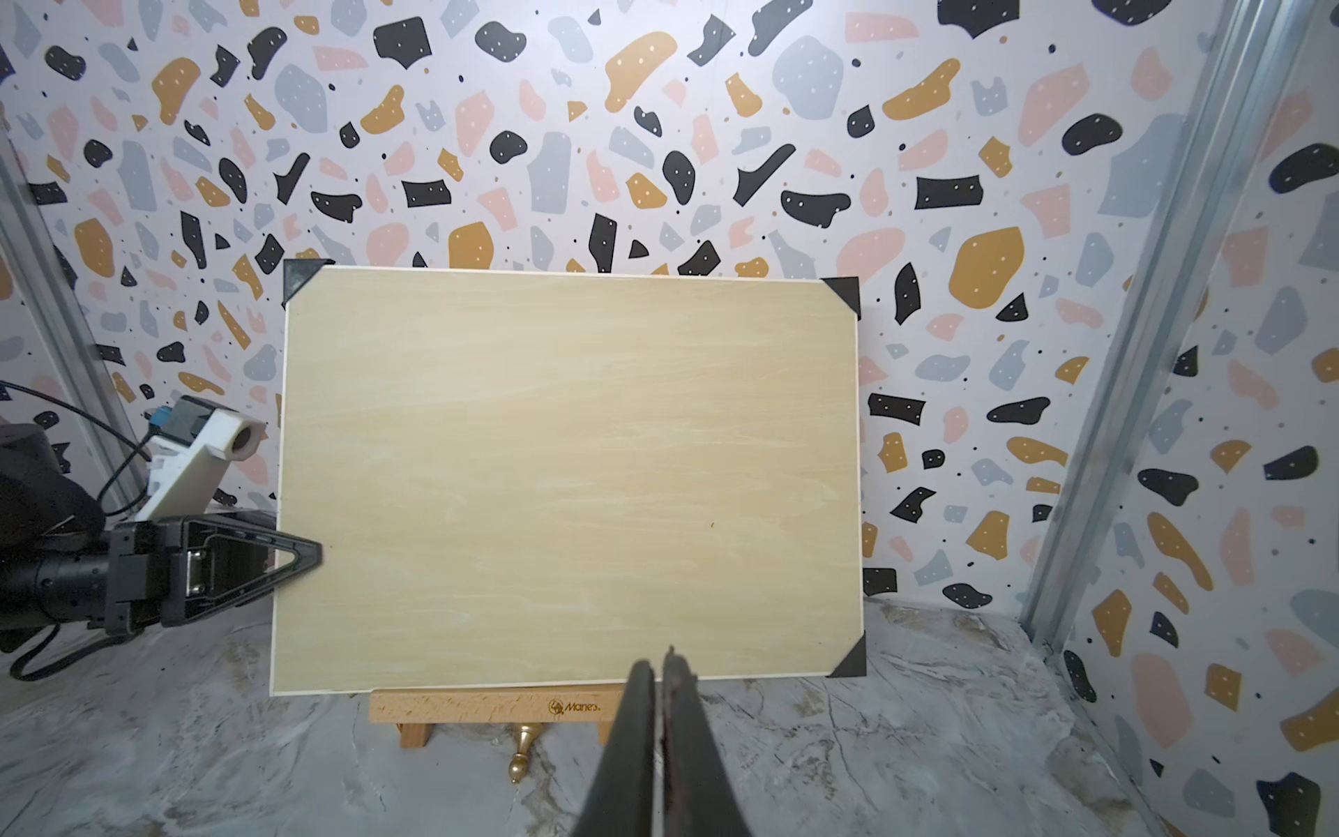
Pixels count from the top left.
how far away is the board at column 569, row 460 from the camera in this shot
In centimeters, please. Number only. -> 34.7
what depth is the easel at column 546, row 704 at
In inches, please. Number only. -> 13.2
